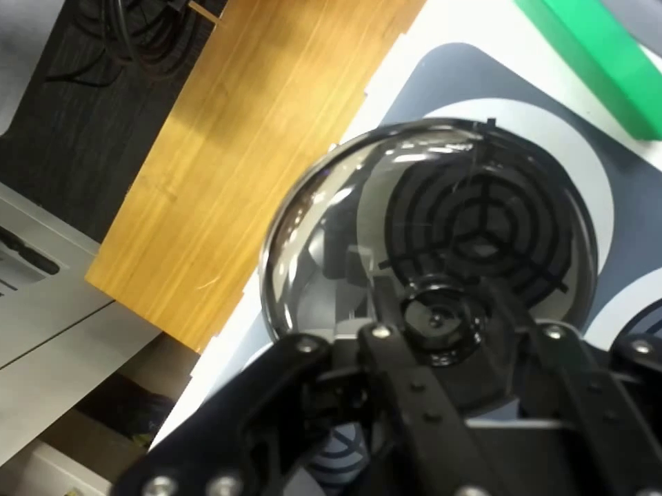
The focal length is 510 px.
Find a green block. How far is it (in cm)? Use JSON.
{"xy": [577, 25], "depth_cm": 18.8}
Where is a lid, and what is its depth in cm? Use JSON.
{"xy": [436, 198], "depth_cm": 15.9}
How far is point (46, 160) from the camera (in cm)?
115.2
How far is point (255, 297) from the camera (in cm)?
25.1
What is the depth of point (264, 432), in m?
0.096
